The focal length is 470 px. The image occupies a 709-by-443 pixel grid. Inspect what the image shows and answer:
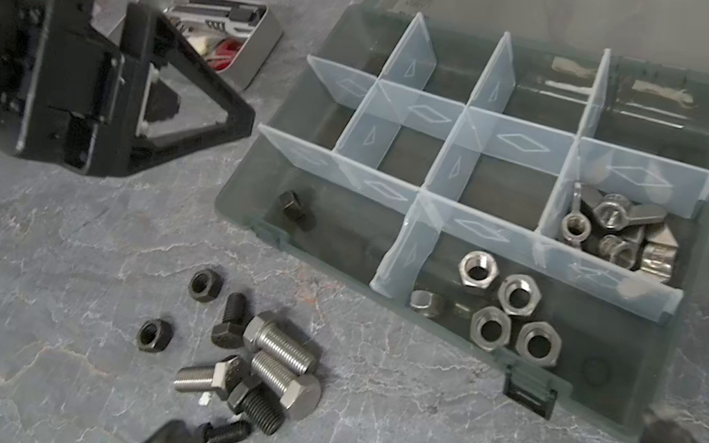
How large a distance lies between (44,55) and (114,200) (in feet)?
1.061

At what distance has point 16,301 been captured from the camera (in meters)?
0.473

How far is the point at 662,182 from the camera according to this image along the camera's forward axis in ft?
0.819

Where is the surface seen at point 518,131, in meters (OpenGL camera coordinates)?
(0.106, 0.054, -0.287)

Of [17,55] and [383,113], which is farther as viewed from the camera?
[383,113]

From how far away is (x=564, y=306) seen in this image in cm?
27.5

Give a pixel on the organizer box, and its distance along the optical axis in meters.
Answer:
(621, 343), 0.255 meters

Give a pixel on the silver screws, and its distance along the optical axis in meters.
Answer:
[284,350], 0.326 meters

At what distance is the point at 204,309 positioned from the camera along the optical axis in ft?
1.266

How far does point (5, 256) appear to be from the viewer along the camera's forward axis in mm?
507

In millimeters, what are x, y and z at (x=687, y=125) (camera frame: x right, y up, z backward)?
(221, 59, -284)

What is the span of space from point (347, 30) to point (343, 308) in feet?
0.709

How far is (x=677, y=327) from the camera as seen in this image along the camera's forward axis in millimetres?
211

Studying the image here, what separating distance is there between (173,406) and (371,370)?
15.0 cm

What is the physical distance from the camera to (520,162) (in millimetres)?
319

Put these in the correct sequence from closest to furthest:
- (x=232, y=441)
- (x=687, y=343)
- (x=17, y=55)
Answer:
(x=17, y=55), (x=687, y=343), (x=232, y=441)

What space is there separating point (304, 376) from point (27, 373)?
263 mm

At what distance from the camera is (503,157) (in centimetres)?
32.7

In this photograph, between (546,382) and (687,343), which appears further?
(687,343)
